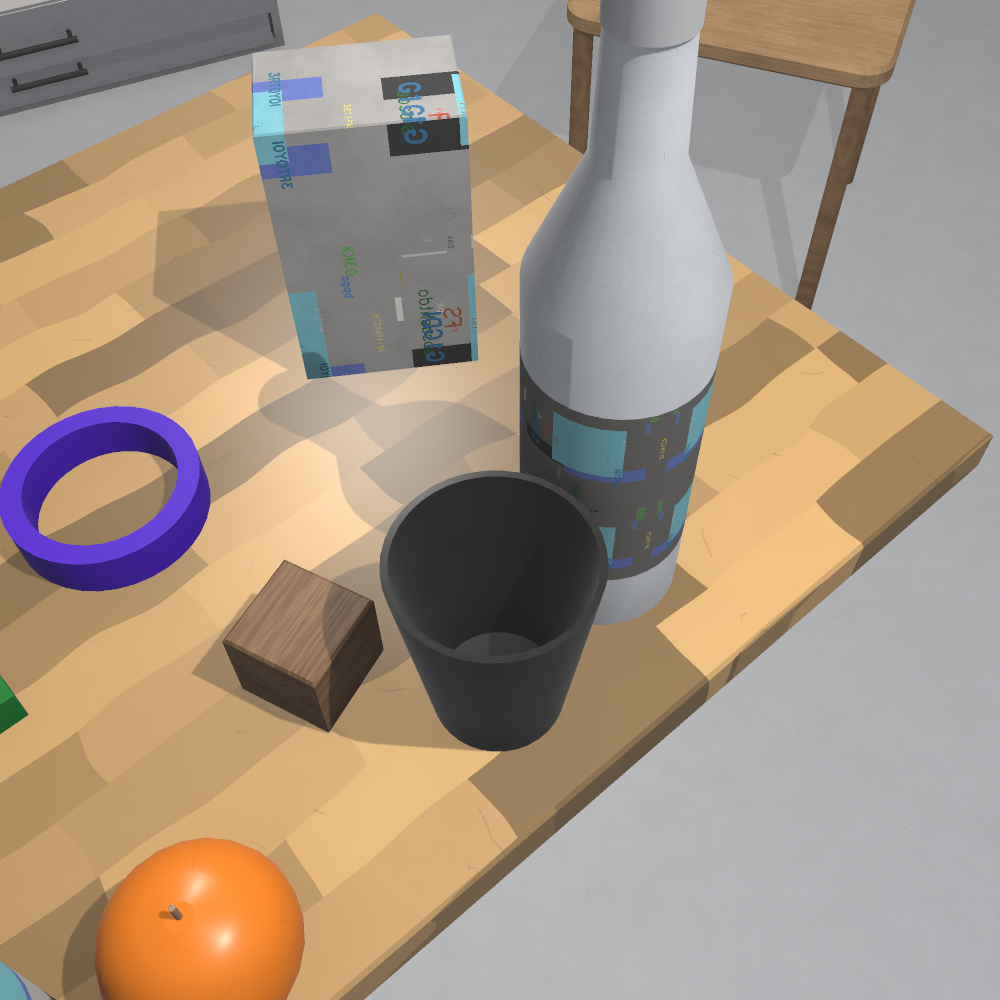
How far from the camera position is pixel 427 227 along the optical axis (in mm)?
551

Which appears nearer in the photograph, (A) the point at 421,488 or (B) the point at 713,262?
(B) the point at 713,262

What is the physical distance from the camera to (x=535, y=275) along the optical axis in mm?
391

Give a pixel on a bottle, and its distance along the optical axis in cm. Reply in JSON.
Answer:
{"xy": [627, 307], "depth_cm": 37.4}

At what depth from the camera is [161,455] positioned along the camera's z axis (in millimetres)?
592

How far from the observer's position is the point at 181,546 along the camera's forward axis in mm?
554

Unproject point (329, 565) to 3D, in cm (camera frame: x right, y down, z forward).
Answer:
(-8.4, 3.2, 55.4)

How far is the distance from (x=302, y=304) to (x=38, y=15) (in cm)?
166.7

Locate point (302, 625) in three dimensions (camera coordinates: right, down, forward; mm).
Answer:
(-84, 53, 481)

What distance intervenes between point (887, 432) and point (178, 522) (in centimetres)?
36.7

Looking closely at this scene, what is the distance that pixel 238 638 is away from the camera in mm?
477

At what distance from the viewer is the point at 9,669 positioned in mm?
523

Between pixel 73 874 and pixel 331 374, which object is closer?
pixel 73 874

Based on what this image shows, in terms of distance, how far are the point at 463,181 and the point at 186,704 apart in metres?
0.274

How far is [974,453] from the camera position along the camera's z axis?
0.593 m

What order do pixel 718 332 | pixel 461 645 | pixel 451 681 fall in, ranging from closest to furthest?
pixel 718 332 → pixel 451 681 → pixel 461 645

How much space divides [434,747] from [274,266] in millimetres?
328

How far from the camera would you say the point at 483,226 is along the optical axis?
0.699 m
